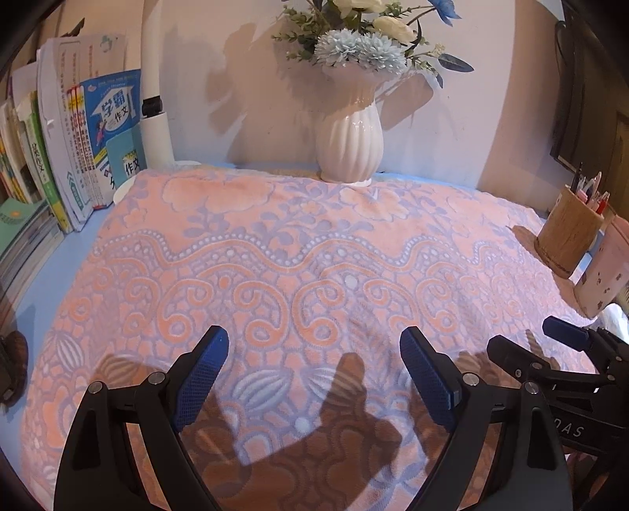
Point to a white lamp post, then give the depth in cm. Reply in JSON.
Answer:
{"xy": [155, 118], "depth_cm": 25.5}

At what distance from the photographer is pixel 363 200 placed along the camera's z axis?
0.283 meters

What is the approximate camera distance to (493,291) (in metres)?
0.189

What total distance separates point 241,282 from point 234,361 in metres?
0.064

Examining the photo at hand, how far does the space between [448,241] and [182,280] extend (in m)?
0.268

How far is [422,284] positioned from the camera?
191 mm

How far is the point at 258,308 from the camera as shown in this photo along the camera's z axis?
0.532 ft

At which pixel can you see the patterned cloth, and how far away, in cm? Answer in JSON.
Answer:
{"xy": [315, 252], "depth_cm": 20.9}

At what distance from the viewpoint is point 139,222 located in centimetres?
20.9

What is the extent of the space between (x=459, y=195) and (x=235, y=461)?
0.429 metres

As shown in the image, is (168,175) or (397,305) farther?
(168,175)

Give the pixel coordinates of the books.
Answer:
(74, 146)

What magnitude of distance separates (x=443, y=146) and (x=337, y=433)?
0.462m

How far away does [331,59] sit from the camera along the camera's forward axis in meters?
0.198

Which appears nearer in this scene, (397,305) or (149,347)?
(149,347)

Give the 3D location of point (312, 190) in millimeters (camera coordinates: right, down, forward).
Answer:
(1, -88, 288)

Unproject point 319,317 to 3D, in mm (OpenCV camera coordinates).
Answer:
(5, 38, 161)

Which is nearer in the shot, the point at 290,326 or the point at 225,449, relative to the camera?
the point at 225,449

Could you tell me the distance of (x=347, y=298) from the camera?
0.175 metres

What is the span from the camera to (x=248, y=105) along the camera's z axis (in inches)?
12.58
